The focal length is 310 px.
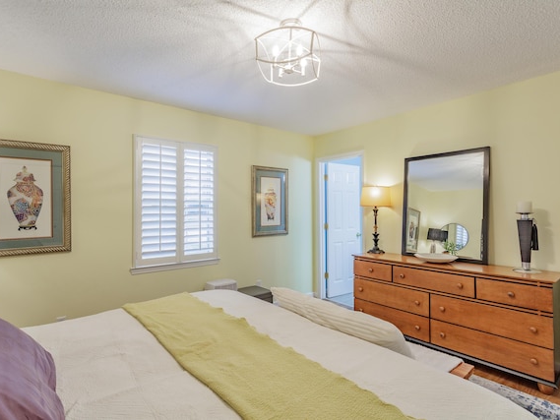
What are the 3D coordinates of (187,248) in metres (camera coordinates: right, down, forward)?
(-1.08, 0.45, 3.58)

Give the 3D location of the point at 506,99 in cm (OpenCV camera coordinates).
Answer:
(212, -104, 299)

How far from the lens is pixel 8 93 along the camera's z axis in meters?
2.54

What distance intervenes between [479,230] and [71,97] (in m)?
4.12

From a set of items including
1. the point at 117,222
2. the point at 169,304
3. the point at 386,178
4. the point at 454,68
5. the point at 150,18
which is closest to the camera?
the point at 150,18

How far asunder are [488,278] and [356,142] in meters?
2.34

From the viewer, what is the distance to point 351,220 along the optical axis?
5.21 metres

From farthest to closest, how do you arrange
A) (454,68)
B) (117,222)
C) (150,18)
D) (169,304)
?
1. (117,222)
2. (454,68)
3. (169,304)
4. (150,18)

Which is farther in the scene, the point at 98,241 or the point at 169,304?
the point at 98,241

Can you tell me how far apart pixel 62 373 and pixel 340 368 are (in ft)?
3.92

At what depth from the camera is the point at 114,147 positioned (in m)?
3.10

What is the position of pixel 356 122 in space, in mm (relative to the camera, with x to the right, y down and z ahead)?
(1012, -1161, 4151)

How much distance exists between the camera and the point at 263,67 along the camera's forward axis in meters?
2.53

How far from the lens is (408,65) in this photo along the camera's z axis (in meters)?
2.54

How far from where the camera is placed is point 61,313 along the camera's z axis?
2774mm

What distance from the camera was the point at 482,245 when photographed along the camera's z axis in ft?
10.1

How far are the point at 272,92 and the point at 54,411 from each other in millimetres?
2852

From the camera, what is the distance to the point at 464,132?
328 centimetres

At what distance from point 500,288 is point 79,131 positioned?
395 centimetres

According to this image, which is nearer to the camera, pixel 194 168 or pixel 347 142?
pixel 194 168

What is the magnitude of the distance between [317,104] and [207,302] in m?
2.37

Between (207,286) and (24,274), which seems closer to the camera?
(24,274)

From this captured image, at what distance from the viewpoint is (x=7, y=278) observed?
8.30ft
